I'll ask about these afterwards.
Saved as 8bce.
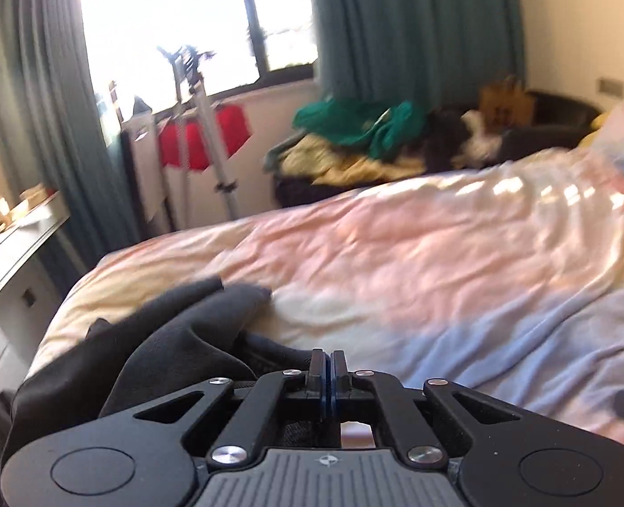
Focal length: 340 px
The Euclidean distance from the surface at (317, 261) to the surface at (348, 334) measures 16.1 cm.
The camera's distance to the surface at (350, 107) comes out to 151.7 cm.
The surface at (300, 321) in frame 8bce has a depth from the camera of 41.0 cm.
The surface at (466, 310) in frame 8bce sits 37.0 cm from the camera.
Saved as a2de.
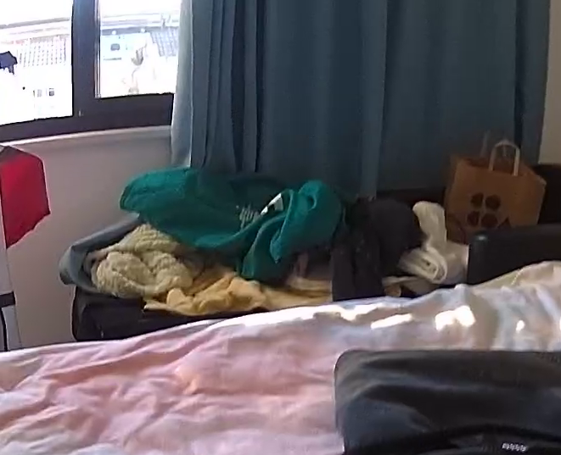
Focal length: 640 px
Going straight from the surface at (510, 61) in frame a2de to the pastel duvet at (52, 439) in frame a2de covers 207.4 cm.
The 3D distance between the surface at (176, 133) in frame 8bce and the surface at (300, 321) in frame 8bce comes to 109.8 cm.
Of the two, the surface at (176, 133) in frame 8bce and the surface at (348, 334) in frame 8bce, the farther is the surface at (176, 133) in frame 8bce.
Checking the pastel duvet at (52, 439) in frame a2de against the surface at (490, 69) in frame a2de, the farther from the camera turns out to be the surface at (490, 69) in frame a2de.
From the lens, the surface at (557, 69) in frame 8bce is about 129.2 cm away.
